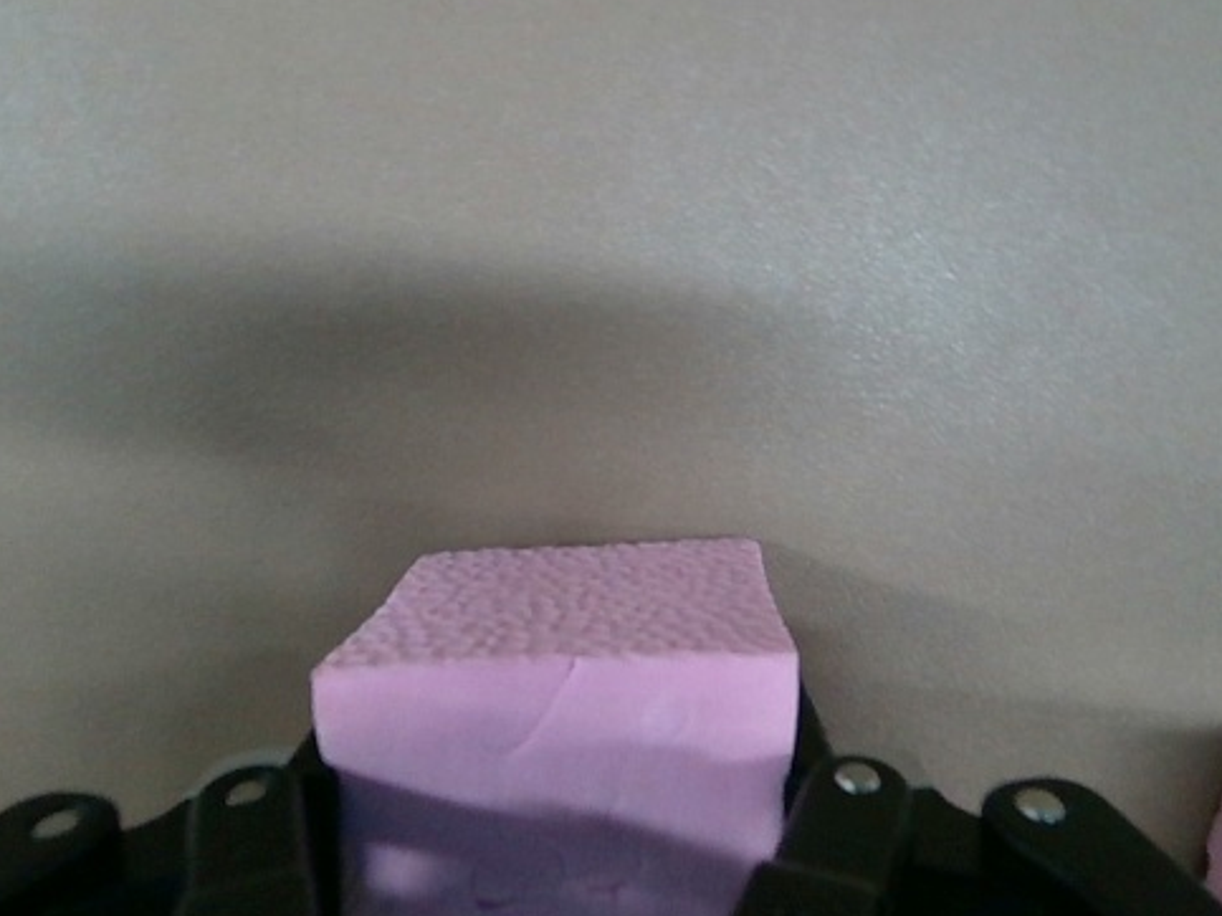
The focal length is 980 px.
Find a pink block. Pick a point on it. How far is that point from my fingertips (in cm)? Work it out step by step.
Where the fingertips would meet: pixel (581, 684), depth ≈ 16.4 cm
Pink block: pixel (557, 727), depth ≈ 11.6 cm
Ahead = object depth - fingertip depth = 11.6 - 16.4 = -4.8 cm
Right of the fingertips ≈ 0.0 cm
Down from the fingertips ≈ -1.2 cm
Total distance = √(ahead² + right² + down²) = √((-4.8)² + 0.0² + (-1.2)²) = 4.9 cm
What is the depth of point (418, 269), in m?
0.171
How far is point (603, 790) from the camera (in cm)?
11.7
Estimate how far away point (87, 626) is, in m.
0.172
